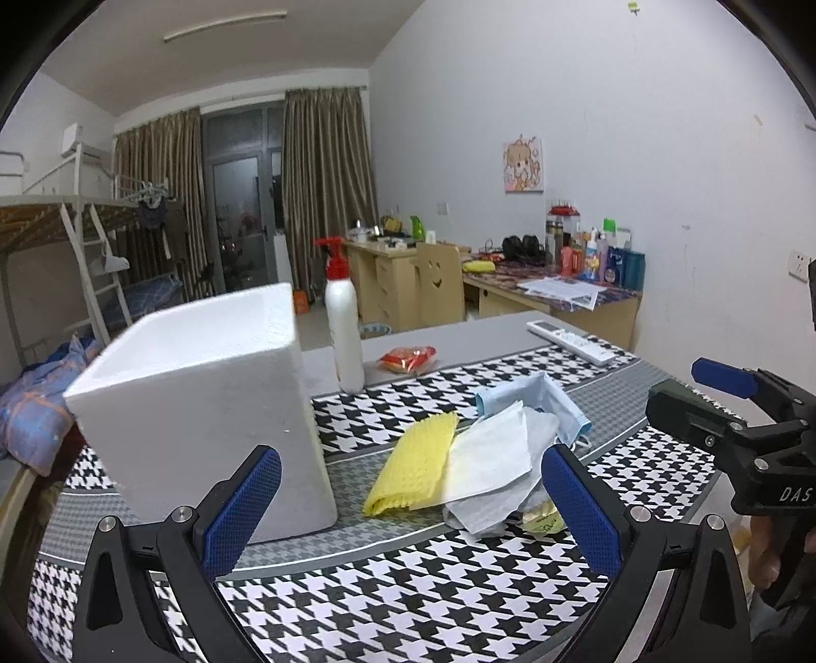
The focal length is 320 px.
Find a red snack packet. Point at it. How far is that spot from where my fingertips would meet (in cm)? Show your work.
Where the fingertips would meet: pixel (409, 437), depth ≈ 13.1 cm
Red snack packet: pixel (403, 360), depth ≈ 45.0 cm
Ahead = object depth - fingertip depth = 45.0 - 13.1 = 31.9 cm
Right of the fingertips ≈ -0.9 cm
Down from the fingertips ≈ -2.8 cm
Distance = sqrt(ahead^2 + right^2 + down^2) = sqrt(31.9^2 + (-0.9)^2 + (-2.8)^2) = 32.0 cm
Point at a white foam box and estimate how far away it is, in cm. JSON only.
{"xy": [205, 381], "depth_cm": 14.3}
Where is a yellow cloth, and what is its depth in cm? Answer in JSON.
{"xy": [409, 477], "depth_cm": 22.4}
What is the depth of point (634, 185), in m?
0.84
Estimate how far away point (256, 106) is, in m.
2.59
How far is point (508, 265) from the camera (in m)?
1.28
